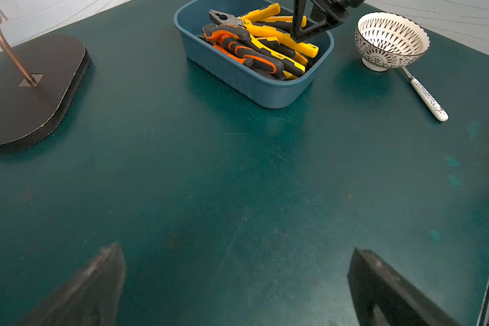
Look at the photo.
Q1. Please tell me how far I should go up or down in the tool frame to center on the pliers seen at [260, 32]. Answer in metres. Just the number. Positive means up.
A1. +0.044

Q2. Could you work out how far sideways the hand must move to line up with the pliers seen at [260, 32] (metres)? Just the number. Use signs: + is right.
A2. +0.035

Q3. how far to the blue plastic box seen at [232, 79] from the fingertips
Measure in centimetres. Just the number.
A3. 29.2

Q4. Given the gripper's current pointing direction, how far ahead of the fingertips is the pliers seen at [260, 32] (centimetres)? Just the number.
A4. 31.6

